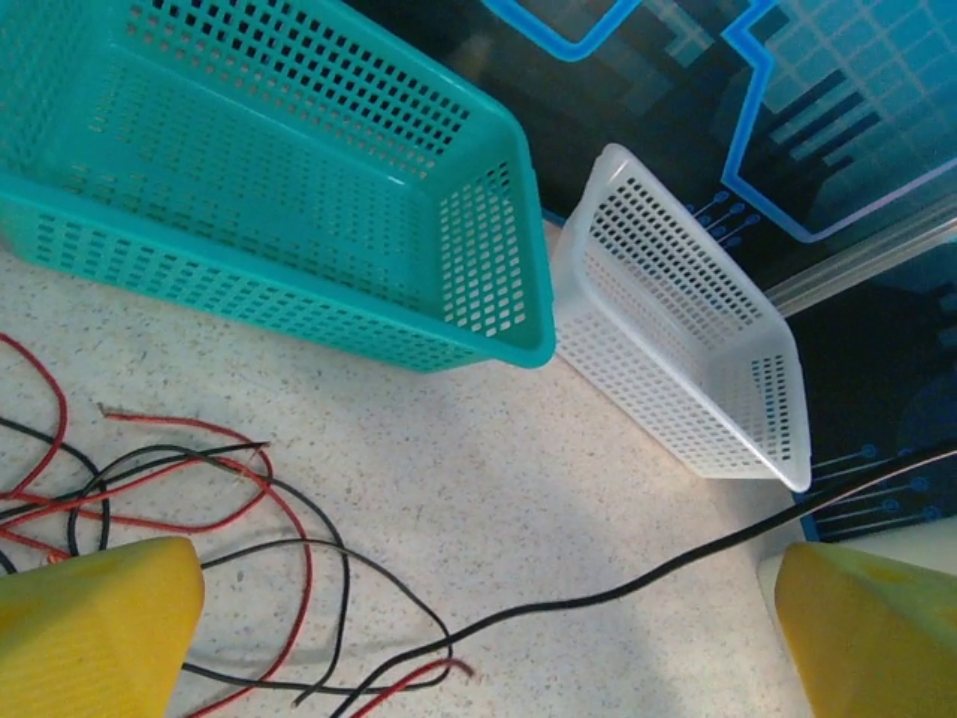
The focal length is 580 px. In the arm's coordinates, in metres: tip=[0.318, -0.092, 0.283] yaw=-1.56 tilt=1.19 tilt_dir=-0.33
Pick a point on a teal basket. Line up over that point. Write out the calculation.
Teal basket: at (263, 163)
Where the gripper would land: (124, 681)
Gap right in the image: about -0.016 m, ignoring height (the point only appears right of the landing spot because of the viewpoint)
Gap up in the image: about 0.349 m
Image right, in the arm's axes = (cos(yaw), sin(yaw)) = (cos(-1.56), sin(-1.56)) = (0.011, -1.000)
Image up, in the arm's axes = (-sin(yaw), cos(yaw)) = (1.000, 0.011)
Move = gap right * image right + gap up * image up = -0.016 * (0.011, -1.000) + 0.349 * (1.000, 0.011) = (0.349, 0.020) m
Target = tip + move = (0.318, -0.092) + (0.349, 0.020) = (0.667, -0.072) m
Distance to move = sqrt(0.349^2 + 0.020^2) = 0.350 m
Already lined up (within 0.02 m)? 0.350 >= 0.02, so no
